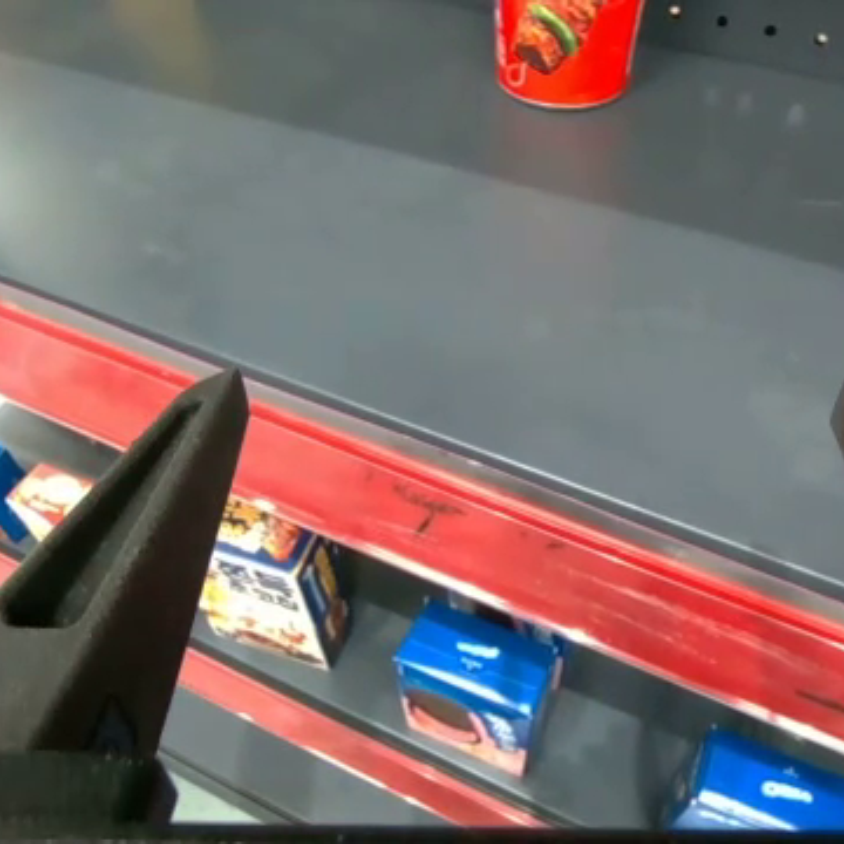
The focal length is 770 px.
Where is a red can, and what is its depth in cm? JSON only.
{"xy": [566, 38], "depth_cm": 35.8}
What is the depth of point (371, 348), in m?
0.278
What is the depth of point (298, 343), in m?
0.278
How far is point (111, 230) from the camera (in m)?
0.313
